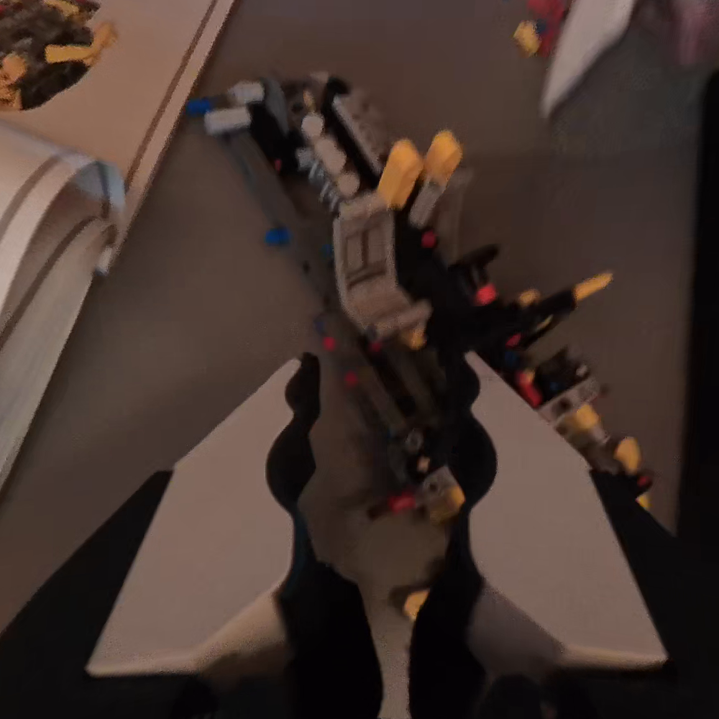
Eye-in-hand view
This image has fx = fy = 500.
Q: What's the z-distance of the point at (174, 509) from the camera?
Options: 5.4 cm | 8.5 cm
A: 8.5 cm
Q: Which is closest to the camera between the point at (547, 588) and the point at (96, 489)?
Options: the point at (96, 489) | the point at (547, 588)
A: the point at (547, 588)
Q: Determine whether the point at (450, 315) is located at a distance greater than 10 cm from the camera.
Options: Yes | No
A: Yes
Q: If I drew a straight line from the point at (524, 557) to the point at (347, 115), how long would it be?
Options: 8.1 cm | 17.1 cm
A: 17.1 cm
